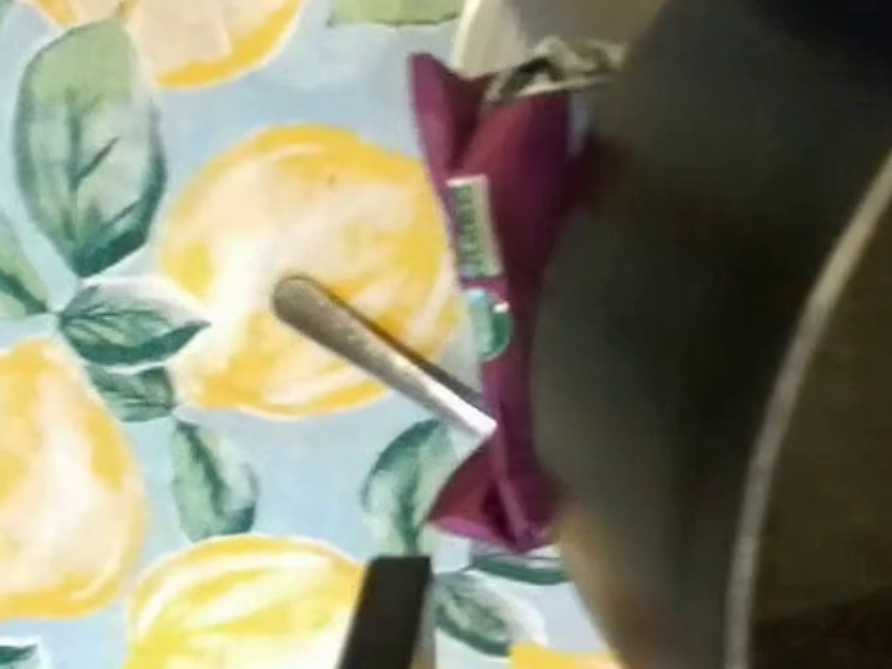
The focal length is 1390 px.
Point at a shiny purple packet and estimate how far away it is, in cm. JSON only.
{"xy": [497, 138], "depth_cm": 20.9}
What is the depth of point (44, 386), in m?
0.344
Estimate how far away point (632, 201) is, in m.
0.182
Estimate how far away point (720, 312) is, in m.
0.156
